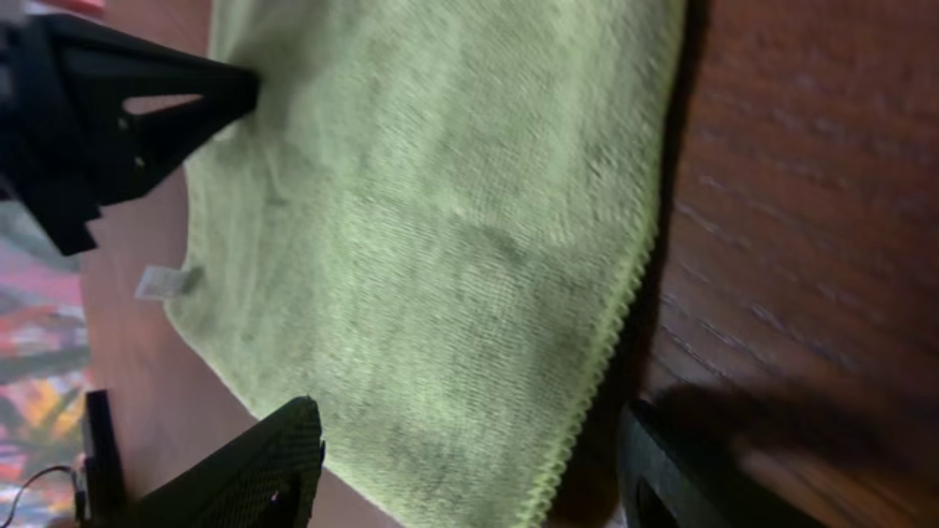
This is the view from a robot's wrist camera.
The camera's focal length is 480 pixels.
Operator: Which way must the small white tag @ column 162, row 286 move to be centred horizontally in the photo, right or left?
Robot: right
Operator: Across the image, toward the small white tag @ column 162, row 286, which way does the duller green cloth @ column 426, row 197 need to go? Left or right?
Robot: left
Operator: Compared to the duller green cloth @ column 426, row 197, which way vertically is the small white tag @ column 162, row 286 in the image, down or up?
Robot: down
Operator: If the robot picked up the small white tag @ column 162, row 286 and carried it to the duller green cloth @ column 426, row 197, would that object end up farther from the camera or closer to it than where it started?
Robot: closer
